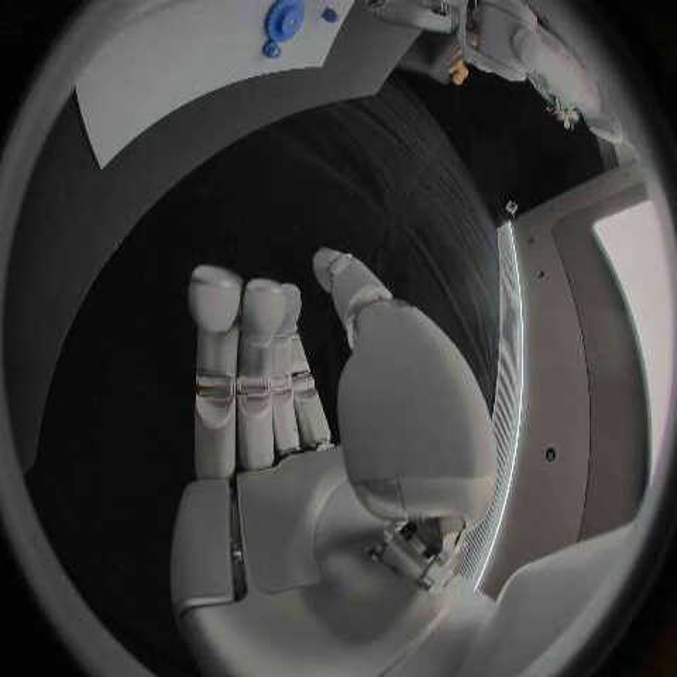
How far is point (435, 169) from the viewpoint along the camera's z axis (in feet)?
4.12

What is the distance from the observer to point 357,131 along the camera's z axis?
32.55 inches

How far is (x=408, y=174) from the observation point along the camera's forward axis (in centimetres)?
101.7

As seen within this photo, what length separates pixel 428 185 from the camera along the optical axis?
1133 mm

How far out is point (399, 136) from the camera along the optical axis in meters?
1.06

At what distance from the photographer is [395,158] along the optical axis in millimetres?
972
